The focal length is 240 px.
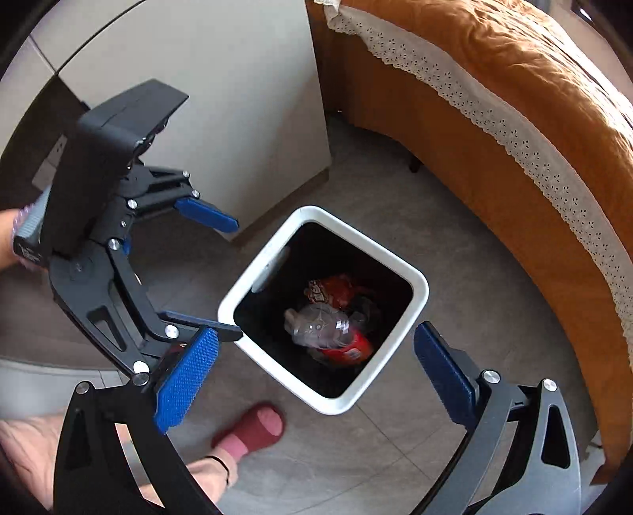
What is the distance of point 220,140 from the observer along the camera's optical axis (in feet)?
1.11

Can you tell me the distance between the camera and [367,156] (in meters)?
0.69

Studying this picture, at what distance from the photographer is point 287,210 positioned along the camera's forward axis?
0.66 meters

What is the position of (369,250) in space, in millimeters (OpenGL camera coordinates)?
(67, 12, -300)

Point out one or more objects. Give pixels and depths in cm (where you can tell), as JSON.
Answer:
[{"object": "red label", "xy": [355, 349]}, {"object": "pale cabinet", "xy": [237, 99], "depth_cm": 29.7}, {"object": "grey tiled floor", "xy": [454, 238], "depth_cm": 57.6}]

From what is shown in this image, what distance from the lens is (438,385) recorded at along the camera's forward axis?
8.1 centimetres

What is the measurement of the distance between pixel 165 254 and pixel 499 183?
35.69 inches

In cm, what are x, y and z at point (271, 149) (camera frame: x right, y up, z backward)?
(-8.5, 21.5, -43.2)

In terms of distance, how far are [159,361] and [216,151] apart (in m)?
0.35

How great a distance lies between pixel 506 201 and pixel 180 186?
514mm

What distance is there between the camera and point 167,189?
6.59 inches

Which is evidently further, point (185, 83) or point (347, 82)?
point (347, 82)

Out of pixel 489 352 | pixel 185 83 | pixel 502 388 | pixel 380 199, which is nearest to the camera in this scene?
pixel 502 388

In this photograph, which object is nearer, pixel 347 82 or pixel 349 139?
pixel 347 82

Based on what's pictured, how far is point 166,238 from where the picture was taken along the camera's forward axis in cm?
70.0

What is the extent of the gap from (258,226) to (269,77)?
387 millimetres

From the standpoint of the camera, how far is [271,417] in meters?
0.47

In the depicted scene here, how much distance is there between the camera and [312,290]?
0.46 meters
